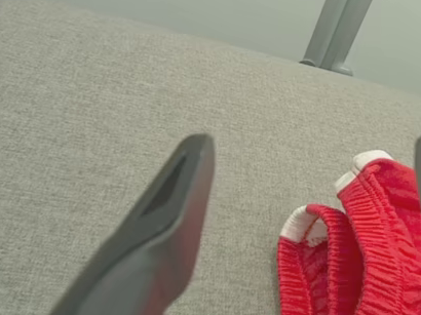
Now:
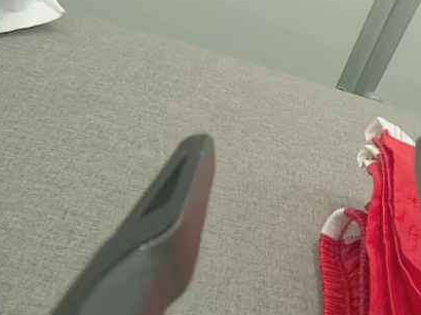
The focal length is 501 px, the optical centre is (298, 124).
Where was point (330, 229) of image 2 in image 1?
[291, 231]
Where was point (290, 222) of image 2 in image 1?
[242, 224]
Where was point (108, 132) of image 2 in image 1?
[25, 130]
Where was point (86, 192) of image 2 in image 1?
out of view
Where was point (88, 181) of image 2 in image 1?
out of view
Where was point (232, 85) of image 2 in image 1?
[179, 66]
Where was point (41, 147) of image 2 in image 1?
out of view
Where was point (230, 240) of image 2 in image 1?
hidden
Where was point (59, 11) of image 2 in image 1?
out of view
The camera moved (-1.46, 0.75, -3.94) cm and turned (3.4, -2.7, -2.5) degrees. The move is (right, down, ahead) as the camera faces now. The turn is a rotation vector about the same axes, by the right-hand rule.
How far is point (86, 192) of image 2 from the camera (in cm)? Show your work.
Match in image 1: out of view, so can't triangulate
Depth ≈ 25.8 cm
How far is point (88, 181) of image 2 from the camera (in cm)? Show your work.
Match in image 1: out of view, so can't triangulate
Depth ≈ 26.6 cm
